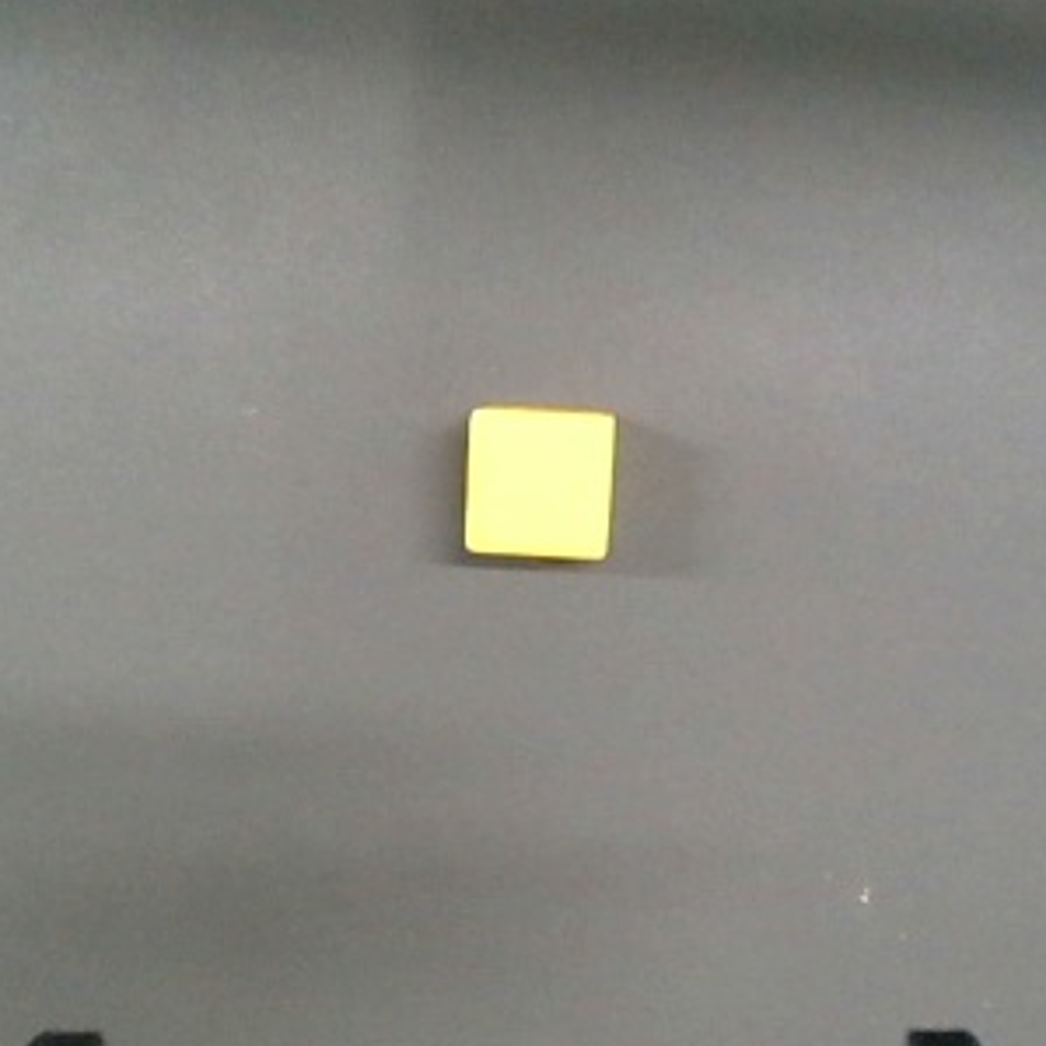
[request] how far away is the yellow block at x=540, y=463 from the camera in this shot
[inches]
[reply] It's 18.9 inches away.
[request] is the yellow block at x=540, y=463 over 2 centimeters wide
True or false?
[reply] true
